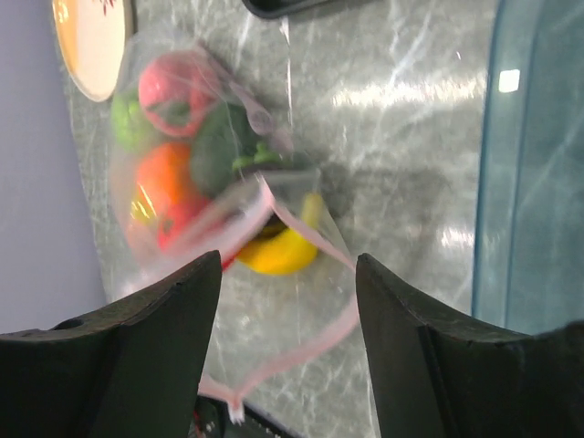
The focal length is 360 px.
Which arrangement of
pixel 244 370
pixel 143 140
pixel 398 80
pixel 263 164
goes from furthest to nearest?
pixel 244 370 > pixel 143 140 > pixel 263 164 > pixel 398 80

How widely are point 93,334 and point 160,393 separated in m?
0.032

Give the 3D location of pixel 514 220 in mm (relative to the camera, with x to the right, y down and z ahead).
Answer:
(128, 2, 212)

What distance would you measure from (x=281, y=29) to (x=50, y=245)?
59.9 centimetres

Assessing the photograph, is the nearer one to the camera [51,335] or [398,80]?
[51,335]

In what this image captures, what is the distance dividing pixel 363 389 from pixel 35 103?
670mm

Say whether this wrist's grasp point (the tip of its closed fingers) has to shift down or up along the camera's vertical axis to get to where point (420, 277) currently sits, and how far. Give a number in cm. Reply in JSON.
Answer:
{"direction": "down", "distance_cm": 2.6}

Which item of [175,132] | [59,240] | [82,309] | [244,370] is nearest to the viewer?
[175,132]

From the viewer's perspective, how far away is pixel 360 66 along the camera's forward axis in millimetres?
251

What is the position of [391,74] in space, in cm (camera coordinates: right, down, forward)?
(6.2, -9.6, 23.9)

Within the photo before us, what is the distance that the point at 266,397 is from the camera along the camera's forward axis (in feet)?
1.391

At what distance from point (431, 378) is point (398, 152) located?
0.205 meters

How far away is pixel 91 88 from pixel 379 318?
55.5 centimetres

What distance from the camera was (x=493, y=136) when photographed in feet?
0.685

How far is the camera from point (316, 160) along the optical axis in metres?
0.296

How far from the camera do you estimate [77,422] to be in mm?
61

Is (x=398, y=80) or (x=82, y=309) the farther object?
(x=82, y=309)

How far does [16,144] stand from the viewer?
58.6 cm

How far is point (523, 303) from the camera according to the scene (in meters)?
0.220

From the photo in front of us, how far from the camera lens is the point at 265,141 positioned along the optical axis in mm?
307

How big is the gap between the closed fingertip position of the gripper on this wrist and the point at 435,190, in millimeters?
136

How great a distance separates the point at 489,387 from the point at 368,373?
0.289 metres

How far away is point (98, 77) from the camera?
48.8 cm

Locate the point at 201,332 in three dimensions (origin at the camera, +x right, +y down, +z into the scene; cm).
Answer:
(-3.3, 3.9, 12.1)

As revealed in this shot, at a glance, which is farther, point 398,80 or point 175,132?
point 175,132

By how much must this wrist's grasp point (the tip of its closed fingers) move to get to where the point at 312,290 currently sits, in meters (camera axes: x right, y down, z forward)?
(0.018, 0.050, 0.184)

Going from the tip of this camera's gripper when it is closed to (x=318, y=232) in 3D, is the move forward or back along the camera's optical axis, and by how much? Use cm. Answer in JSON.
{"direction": "forward", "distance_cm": 11.5}
